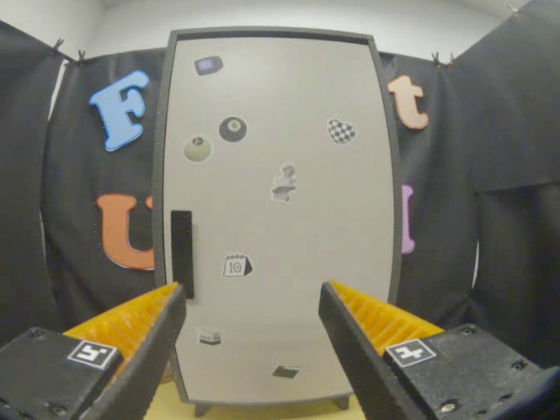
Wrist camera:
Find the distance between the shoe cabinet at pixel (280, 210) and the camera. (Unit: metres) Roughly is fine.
around 0.43 m
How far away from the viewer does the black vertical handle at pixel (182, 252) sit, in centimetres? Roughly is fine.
around 40 cm
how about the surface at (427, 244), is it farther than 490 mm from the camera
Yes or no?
yes
